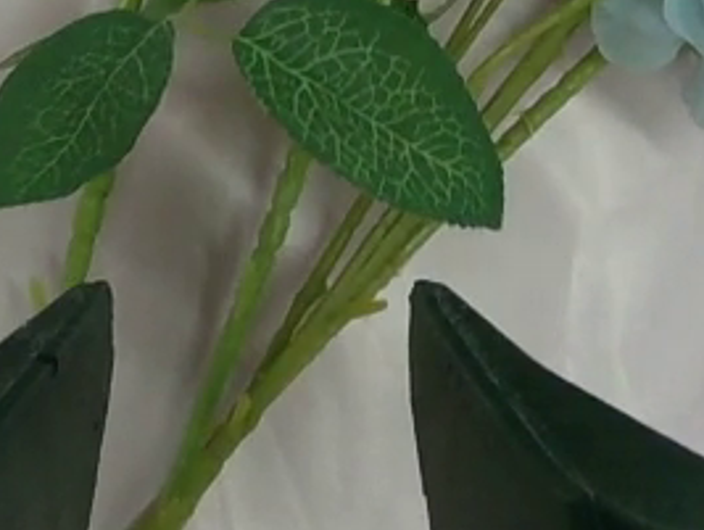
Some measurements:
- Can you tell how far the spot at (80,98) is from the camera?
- It's roughly 0.172 m from the lens.
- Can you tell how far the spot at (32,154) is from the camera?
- It's roughly 0.168 m from the lens.
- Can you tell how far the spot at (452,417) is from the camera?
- It's roughly 0.116 m from the lens.
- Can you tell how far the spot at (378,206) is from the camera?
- It's roughly 0.239 m from the lens.
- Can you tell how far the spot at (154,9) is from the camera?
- It's roughly 0.187 m from the lens.
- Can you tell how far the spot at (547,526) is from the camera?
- It's roughly 0.078 m from the lens.
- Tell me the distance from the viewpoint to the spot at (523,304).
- Approximately 0.252 m.
